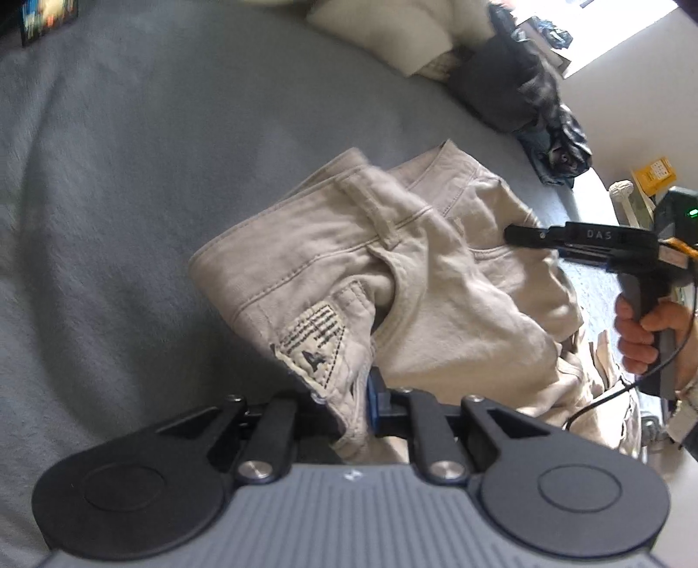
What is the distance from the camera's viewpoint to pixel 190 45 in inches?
7.16

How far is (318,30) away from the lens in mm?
275

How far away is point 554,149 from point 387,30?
390mm

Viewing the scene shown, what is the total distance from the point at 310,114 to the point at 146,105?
0.403 feet

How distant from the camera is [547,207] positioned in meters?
0.420

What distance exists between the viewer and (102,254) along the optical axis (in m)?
0.123

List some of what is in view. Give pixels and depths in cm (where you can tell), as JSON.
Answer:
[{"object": "grey blanket", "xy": [131, 183], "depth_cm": 13.9}, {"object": "beige trousers", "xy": [392, 279]}]

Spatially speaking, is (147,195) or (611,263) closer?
(147,195)

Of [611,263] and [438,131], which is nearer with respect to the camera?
[611,263]

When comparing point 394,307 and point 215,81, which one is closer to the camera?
point 394,307

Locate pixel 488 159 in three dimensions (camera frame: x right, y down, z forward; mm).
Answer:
(169, -178, 354)

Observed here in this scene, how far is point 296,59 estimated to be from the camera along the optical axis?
0.779 feet

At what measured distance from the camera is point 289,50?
23.8 cm

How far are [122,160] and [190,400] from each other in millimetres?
136

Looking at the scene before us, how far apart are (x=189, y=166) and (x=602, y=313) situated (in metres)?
0.603

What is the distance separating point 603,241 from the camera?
205 millimetres

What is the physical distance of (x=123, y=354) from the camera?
0.388 feet

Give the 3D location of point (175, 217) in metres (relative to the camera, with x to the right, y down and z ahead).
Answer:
(-0.091, -0.044, 0.148)
